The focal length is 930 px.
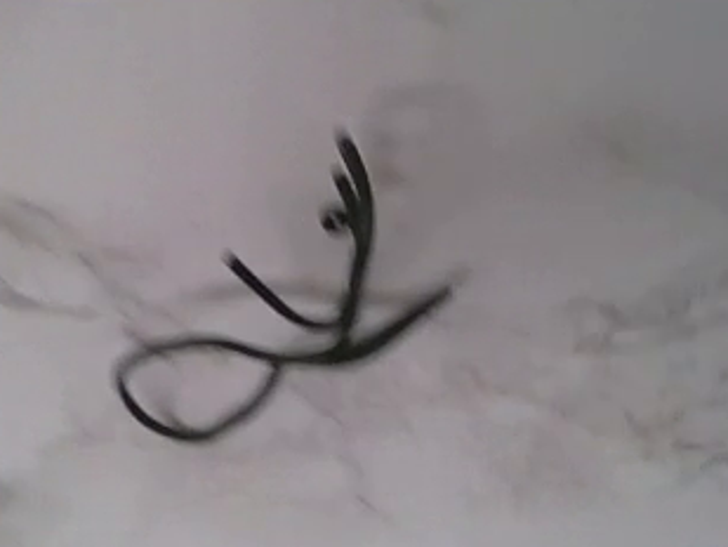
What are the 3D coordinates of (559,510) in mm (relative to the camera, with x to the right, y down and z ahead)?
(42, 51, 204)

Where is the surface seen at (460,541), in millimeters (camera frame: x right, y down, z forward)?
(21, 60, 209)

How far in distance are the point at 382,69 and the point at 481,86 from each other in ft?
0.078

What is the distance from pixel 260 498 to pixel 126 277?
65 mm

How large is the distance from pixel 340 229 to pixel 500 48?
2.16 inches

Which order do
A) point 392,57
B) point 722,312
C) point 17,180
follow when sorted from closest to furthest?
1. point 722,312
2. point 392,57
3. point 17,180

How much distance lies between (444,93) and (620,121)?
3.9 cm

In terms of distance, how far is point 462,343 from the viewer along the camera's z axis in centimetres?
21.1

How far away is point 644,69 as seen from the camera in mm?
203

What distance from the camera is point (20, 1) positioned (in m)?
0.246

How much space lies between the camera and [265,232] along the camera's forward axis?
0.736ft

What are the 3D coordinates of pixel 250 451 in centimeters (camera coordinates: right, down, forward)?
(-2.7, 4.3, 22.3)

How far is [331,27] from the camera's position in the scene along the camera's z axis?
22.2 centimetres

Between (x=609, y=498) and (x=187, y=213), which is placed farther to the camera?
(x=187, y=213)

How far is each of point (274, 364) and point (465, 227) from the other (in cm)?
5.6

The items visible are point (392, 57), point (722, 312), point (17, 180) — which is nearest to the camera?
point (722, 312)

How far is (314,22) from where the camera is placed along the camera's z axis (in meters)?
0.223

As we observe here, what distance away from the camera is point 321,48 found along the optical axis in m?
0.223

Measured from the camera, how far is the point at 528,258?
20.8cm

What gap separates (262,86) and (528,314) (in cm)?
8.4

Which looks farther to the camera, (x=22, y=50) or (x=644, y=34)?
(x=22, y=50)

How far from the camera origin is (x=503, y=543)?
206mm

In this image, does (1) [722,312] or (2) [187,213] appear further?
(2) [187,213]
